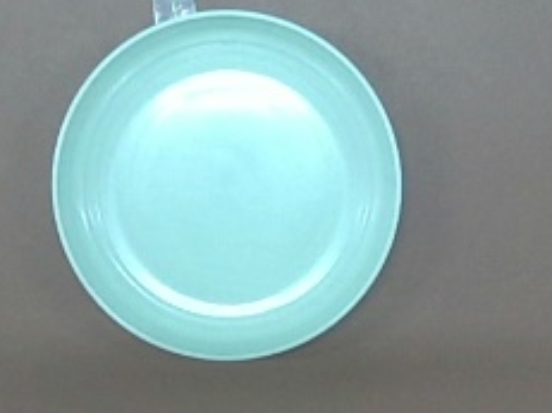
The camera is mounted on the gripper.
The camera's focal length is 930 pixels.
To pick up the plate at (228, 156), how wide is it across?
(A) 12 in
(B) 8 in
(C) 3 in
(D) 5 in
(B)
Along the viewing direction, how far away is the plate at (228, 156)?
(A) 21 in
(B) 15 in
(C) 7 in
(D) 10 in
(A)
